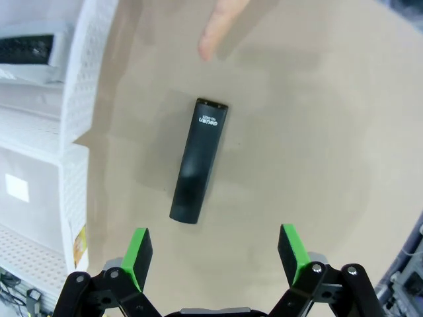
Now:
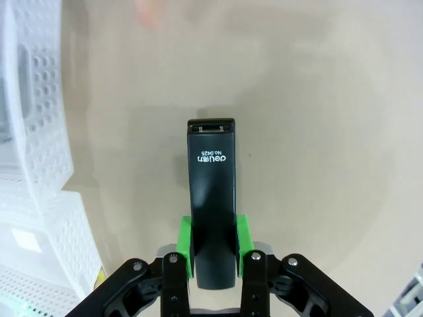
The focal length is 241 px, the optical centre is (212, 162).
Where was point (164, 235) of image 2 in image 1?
[151, 203]
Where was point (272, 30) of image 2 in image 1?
[278, 56]
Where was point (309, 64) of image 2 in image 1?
[299, 87]
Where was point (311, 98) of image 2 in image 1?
[296, 113]
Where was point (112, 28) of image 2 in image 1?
[159, 22]
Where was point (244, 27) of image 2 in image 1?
[257, 49]
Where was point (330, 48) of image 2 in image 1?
[318, 78]
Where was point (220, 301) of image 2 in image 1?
[183, 281]
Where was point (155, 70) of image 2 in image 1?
[184, 63]
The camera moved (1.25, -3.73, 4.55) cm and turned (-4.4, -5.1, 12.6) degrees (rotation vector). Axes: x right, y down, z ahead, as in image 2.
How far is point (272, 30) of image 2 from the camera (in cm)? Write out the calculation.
Same point in image 1: (278, 56)
Lens distortion: too large to triangulate
Depth by eye ≈ 15.6 cm
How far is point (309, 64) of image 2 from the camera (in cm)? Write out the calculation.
Same point in image 1: (299, 87)
Lens distortion: too large to triangulate
Depth by eye ≈ 16.5 cm
